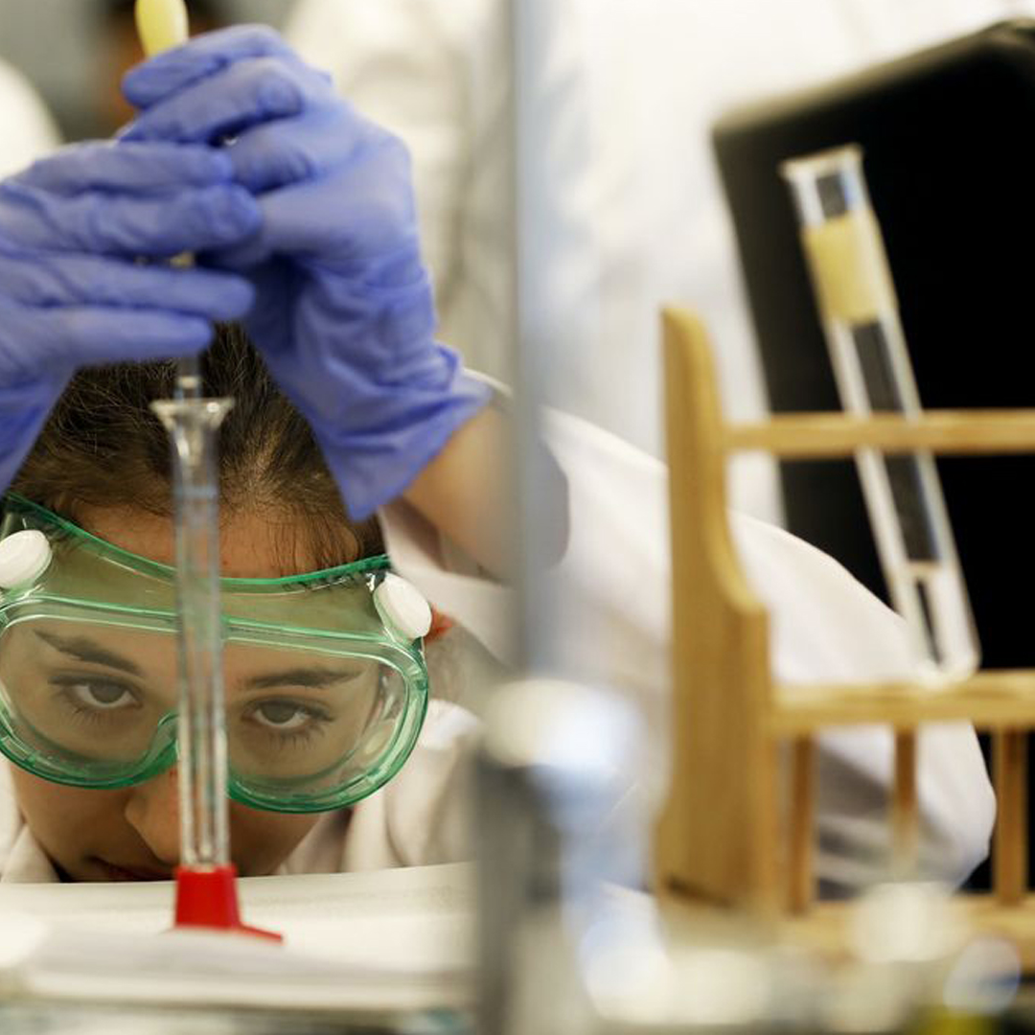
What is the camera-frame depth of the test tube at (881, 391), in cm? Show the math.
Opposite edges: (820, 151), (948, 677)
Actual size across the view: about 14.4 cm
Size in the image = sqrt((948 - 820)^2 + (677 - 151)^2) = 541 px
Focal length: about 8360 px
Depth = focal length * actual size / size in the image = 8360 * 14.4 / 541 = 222.5 cm
